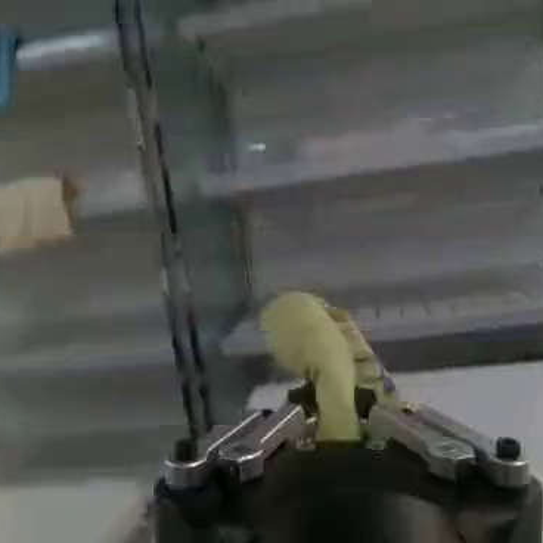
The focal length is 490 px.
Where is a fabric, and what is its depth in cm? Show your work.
Location: (27, 211)
Opposite edges: (20, 180), (35, 246)
Size in pixels = √((35 - 20)² + (246 - 180)²) = 68 px
True size ≈ 15.3 cm
Distance = focal length × true size / size in pixels = 490 × 15.3 / 68 = 110.2 cm
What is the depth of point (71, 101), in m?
1.40
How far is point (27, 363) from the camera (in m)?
1.17
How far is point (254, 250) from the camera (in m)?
1.42
